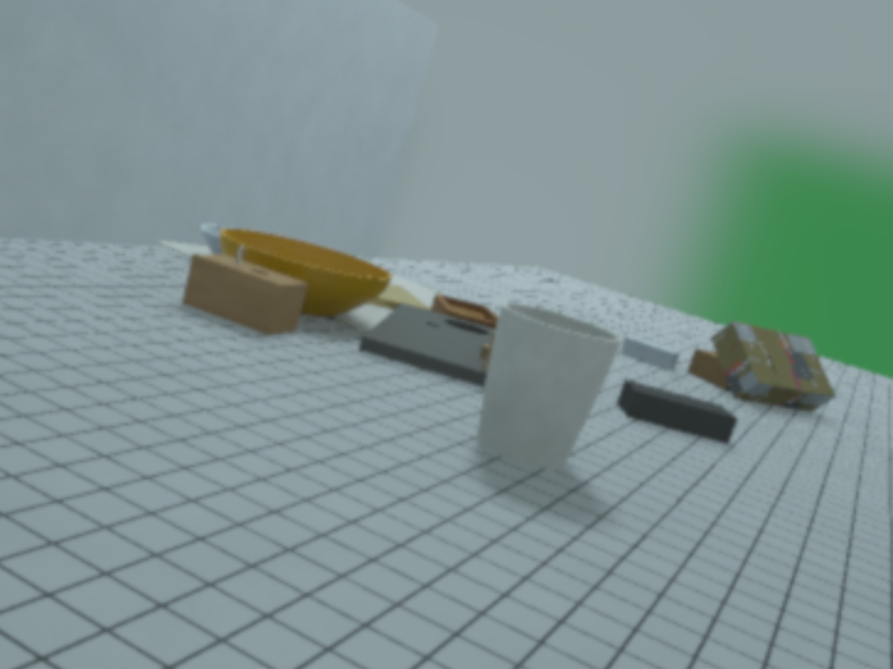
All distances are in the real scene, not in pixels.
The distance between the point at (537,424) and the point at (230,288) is 257mm.
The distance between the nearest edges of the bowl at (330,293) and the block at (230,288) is 12mm.
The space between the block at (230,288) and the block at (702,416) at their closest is 254mm.
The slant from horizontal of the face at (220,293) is 90 deg.
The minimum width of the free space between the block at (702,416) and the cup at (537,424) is 167mm.
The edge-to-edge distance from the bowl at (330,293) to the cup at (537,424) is 194mm.
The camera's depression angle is 10 deg.
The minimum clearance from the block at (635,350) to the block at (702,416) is 250mm.
